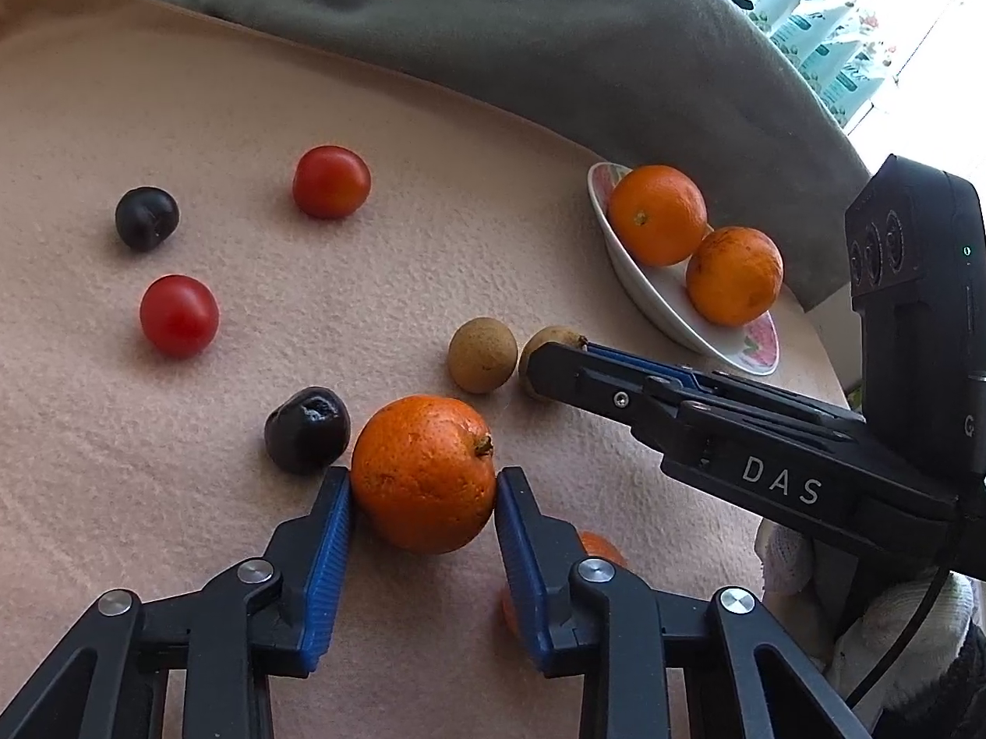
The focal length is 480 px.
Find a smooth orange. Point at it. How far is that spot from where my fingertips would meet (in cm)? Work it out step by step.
Where the fingertips would meet: at (425, 481), depth ≈ 13.1 cm
Smooth orange: at (424, 473), depth ≈ 10.3 cm
Forward = object depth - fingertip depth = 10.3 - 13.1 = -2.8 cm
Right of the fingertips ≈ 0.0 cm
Down from the fingertips ≈ -0.9 cm
Distance = sqrt(forward^2 + right^2 + down^2) = sqrt((-2.8)^2 + 0.0^2 + (-0.9)^2) = 2.9 cm
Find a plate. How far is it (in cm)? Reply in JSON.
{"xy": [740, 350], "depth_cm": 26.2}
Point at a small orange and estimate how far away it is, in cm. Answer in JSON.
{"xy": [658, 213], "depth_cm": 24.2}
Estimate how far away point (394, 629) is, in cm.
11.2
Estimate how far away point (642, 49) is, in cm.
24.5
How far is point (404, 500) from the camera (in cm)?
10.3
